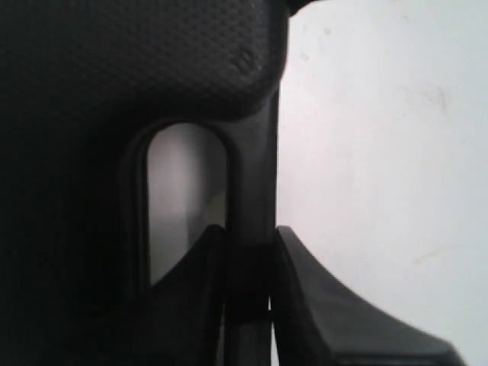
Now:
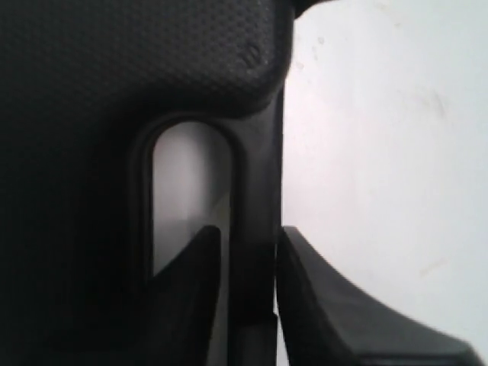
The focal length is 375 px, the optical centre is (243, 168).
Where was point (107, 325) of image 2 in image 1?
on the gripper
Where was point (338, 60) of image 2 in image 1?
[339, 54]
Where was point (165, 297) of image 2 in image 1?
on the gripper
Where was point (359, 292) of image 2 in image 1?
on the gripper
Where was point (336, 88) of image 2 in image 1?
[337, 83]
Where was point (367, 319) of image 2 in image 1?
on the gripper
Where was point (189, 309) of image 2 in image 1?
on the gripper
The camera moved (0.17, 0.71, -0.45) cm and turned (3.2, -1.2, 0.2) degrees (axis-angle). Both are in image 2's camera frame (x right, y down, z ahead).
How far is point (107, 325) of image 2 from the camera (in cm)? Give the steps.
Match in image 1: it moves with the camera, so can't triangulate
Depth by eye ≈ 6.2 cm
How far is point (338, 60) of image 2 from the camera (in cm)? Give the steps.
Match in image 1: (339, 54)
Lens distortion: small
Without the rotation = (339, 54) rotated by (-3.2, 1.2, -0.2) degrees = (346, 76)
Parallax in y = 76 − 60 = 16 px
Pixels from centre = 76 − 168 = -92 px
Depth = (focal length × move down − pixels from centre × move ahead) / parallax = (375 × 0.71 − (-92) × (-0.45)) / 16 = (266.25 − 41.4) / 16 = 224.85 / 16 = 14.1 cm
